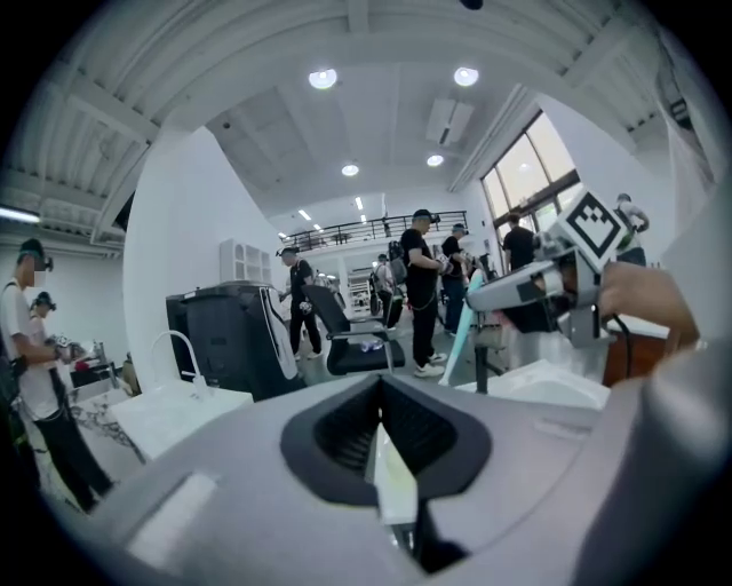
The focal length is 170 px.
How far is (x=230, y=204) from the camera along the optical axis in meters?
2.144

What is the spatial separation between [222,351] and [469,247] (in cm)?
702.2

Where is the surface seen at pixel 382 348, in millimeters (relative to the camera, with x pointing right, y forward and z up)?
(65, 1256, -436)

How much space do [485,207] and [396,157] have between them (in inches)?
134.49

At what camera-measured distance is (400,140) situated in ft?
14.124

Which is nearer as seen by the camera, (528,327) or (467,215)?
(528,327)

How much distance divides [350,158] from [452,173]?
146.74 inches

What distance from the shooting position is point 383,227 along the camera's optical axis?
19.953 feet

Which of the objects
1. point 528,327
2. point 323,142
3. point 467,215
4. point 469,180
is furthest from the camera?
point 467,215

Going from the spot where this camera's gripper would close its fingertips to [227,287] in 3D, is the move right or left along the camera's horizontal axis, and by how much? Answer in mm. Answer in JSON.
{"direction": "left", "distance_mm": 889}

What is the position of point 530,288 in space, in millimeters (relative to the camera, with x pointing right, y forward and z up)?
(162, 144, 2)

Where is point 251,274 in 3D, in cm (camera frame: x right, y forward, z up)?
(-193.2, 237.8, 25.8)

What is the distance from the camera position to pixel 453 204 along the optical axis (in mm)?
5876

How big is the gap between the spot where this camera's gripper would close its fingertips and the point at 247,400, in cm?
80.5

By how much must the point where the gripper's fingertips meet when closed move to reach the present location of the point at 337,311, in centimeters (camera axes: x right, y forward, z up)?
(-29.2, 123.3, -11.6)

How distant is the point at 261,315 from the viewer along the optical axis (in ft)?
3.543

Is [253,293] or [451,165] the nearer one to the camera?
[253,293]

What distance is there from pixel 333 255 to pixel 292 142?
3867 mm

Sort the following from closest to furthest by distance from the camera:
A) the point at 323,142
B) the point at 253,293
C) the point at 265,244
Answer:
the point at 253,293 → the point at 265,244 → the point at 323,142

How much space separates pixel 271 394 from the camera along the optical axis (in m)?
0.949

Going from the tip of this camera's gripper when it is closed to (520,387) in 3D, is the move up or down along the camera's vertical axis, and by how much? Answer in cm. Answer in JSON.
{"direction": "down", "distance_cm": 27.0}

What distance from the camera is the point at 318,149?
441.9cm

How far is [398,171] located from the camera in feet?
17.891

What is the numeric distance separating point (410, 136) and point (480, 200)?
10.052 ft

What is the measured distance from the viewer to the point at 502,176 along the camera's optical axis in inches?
151.01

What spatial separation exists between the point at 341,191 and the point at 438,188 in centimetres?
366.9
